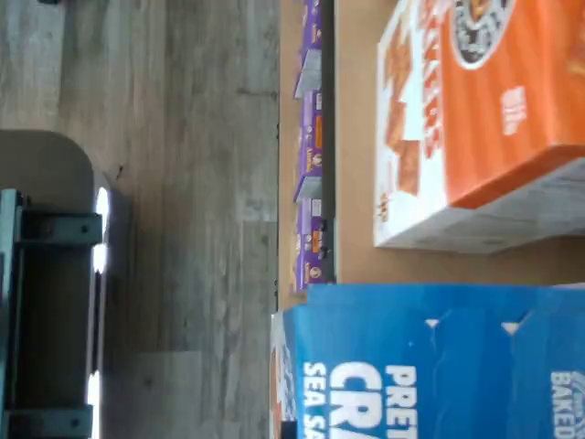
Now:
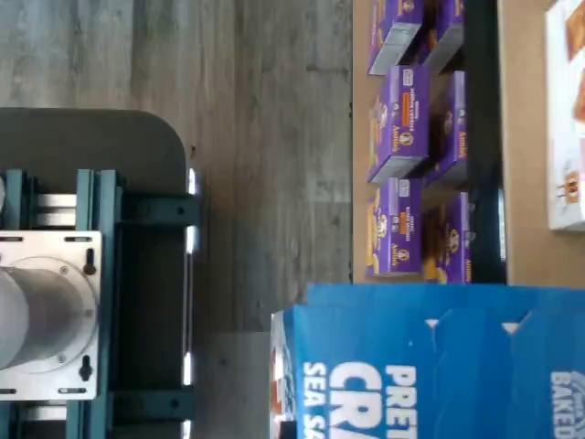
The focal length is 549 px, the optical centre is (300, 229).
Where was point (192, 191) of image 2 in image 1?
[101, 210]
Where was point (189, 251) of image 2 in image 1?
[99, 270]
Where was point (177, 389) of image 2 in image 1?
[79, 408]
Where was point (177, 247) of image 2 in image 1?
[81, 265]
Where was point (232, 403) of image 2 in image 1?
[157, 424]
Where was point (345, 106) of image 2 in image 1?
[273, 128]
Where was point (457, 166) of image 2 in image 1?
hidden
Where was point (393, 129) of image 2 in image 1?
[307, 151]
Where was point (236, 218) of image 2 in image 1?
[164, 237]
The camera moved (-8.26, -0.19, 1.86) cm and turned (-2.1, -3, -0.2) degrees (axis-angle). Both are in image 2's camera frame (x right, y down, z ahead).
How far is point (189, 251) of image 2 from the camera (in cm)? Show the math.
In image 1: (99, 270)
Lens distortion: small
With the camera's turn undone = (99, 270) rotated by (2.1, 3, 0.2) degrees = (131, 249)
Shift in x = 131 − 189 = -58 px
Pixels from centre = 131 − 300 = -169 px
Depth = (focal length × move right − pixels from centre × move ahead) ÷ shift = (549 × (-8.26) − (-169) × 1.86) ÷ (-58) = (-4534.74 − (-314.34)) ÷ (-58) = -4220.4 ÷ (-58) = 72.8 cm
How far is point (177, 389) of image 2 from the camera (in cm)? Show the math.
In image 1: (79, 408)
Lens distortion: small
With the camera's turn undone = (79, 408) rotated by (2.1, 3, 0.2) degrees = (113, 382)
Shift in x = 113 − 177 = -64 px
Pixels from centre = 113 − 300 = -187 px
Depth = (focal length × move right − pixels from centre × move ahead) ÷ shift = (549 × (-8.26) − (-187) × 1.86) ÷ (-64) = (-4534.74 − (-347.82)) ÷ (-64) = -4186.92 ÷ (-64) = 65.4 cm
